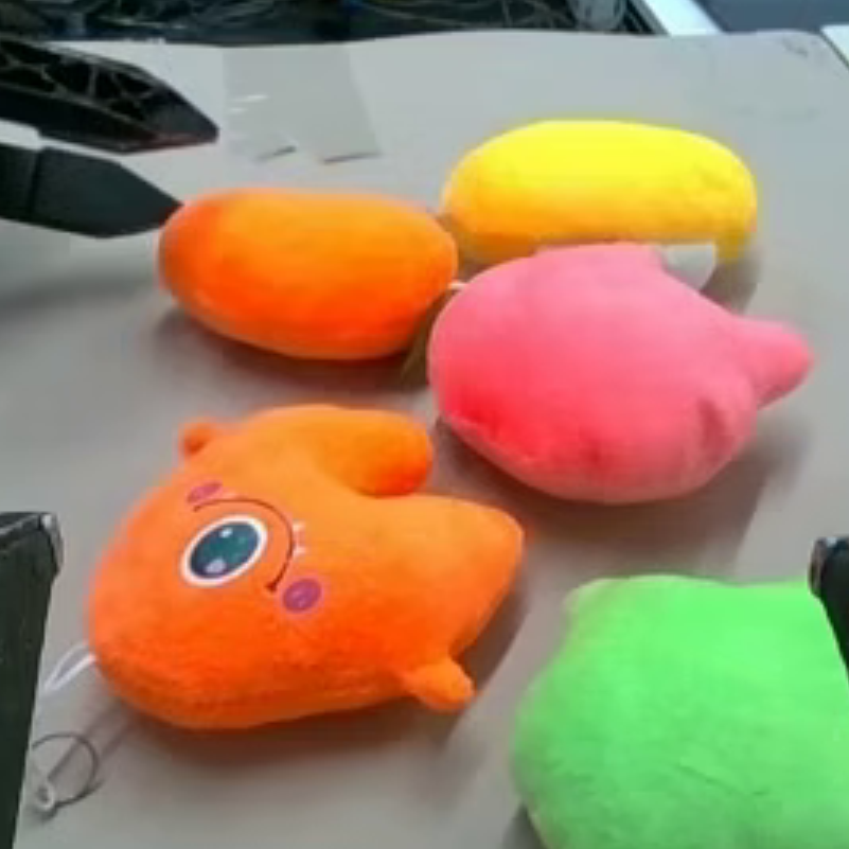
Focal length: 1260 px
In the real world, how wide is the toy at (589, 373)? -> 90 millimetres
